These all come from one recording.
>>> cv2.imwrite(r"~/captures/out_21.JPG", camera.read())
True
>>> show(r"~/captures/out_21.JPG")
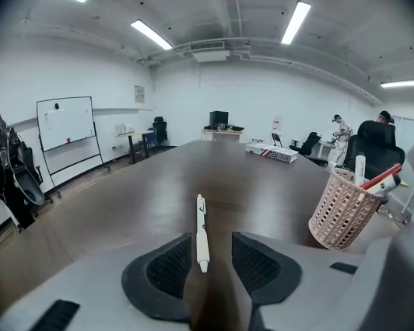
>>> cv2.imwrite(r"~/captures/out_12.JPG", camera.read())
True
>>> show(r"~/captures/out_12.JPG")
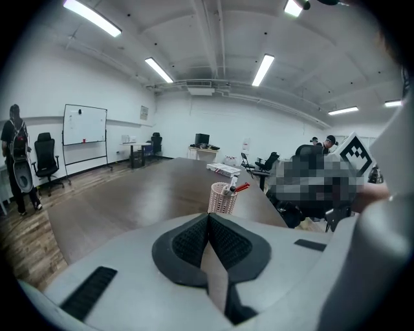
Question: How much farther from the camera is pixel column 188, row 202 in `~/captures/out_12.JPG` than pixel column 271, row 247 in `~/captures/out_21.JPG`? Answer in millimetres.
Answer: 300

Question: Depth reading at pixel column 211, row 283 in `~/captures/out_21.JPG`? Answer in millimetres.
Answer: 86

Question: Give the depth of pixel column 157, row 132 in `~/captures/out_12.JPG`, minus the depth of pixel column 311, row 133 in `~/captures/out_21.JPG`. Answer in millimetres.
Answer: 1396

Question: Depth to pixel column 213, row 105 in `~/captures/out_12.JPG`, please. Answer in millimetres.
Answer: 3646

